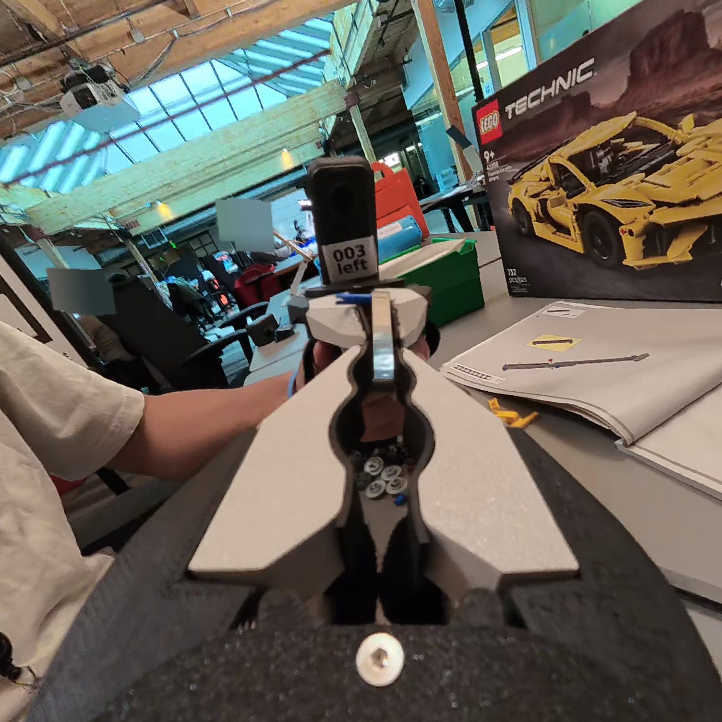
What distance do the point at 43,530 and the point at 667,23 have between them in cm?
64.3

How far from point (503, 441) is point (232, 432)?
364 mm

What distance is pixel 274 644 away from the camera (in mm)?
49

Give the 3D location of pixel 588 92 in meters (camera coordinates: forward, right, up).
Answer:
(0.390, 0.227, 0.262)

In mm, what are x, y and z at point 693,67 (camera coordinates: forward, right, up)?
(312, 268, 232)

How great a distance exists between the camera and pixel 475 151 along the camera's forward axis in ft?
11.273

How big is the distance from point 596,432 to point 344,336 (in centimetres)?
22.0

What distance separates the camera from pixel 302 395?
108mm

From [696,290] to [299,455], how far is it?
1.504ft

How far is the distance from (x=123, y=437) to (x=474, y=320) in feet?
1.544

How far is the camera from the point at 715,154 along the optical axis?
12.55 inches

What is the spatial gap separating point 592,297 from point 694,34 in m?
0.248

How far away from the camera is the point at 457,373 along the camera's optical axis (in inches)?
17.56

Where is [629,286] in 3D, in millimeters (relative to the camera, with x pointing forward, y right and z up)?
(428, 308, 82)

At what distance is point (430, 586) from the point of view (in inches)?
8.52

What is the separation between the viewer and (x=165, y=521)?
0.238 feet

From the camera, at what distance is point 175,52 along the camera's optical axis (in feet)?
14.554

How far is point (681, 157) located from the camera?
1.117 ft
